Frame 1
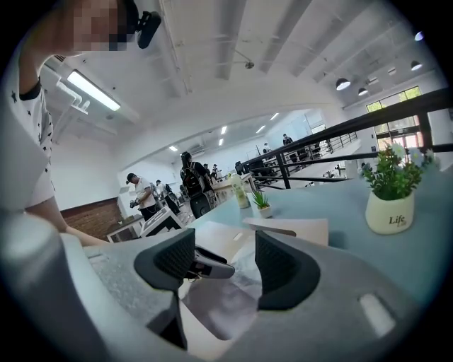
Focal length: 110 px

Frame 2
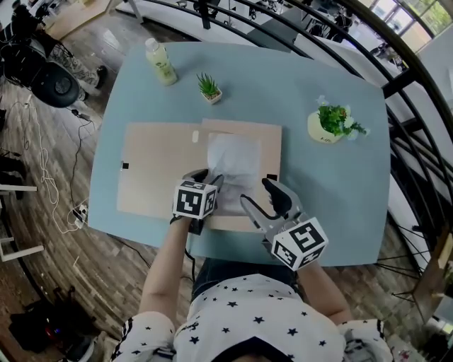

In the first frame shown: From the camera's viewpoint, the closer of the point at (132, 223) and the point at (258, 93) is the point at (132, 223).
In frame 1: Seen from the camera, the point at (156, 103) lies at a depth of 2.36 m.
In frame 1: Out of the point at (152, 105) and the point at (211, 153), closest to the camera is the point at (152, 105).
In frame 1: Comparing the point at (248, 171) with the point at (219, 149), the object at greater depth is the point at (219, 149).
